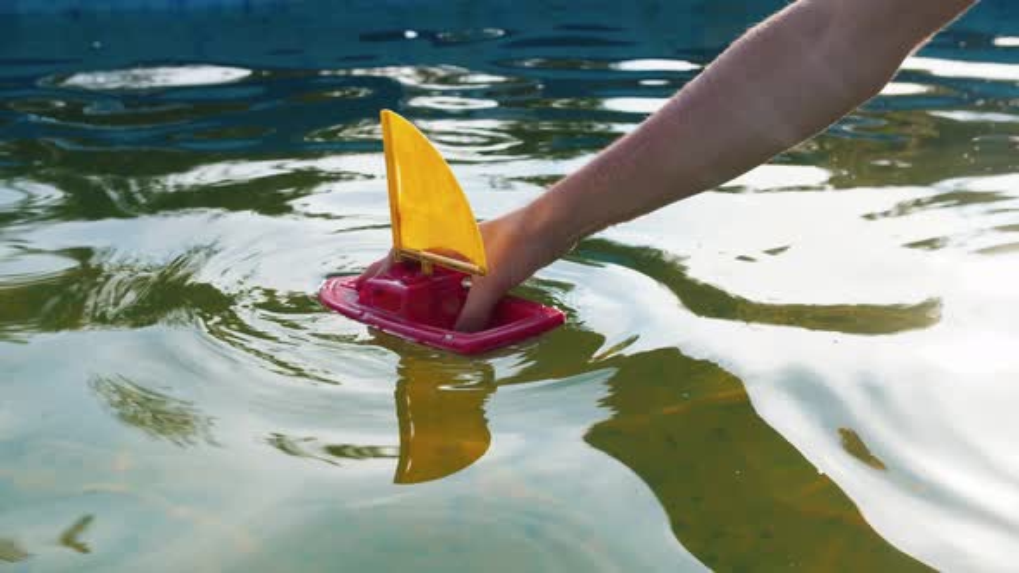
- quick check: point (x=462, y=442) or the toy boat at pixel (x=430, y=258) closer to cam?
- Point (x=462, y=442)
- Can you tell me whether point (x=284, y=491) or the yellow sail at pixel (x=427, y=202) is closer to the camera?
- Point (x=284, y=491)
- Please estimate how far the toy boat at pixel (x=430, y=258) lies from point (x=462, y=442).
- Roughly 0.25 m
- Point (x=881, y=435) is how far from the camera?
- Roughly 1.26 m
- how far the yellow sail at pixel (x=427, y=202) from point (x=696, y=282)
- Roughly 0.24 m
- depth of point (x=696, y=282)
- Roughly 1.56 m
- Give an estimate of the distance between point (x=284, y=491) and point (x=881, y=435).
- Roughly 0.39 m
